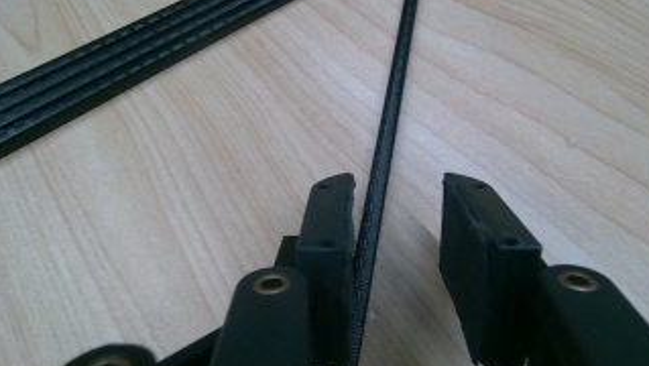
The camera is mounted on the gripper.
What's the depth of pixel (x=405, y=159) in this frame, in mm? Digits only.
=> 122
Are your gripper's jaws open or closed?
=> Open
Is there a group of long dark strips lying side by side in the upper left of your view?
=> Yes
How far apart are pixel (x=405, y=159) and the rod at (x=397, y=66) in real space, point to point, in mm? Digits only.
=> 34
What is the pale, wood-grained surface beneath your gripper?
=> A wooden tabletop
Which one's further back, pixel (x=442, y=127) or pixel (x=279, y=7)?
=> pixel (x=279, y=7)
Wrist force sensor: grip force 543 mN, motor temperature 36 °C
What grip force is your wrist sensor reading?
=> 543 mN
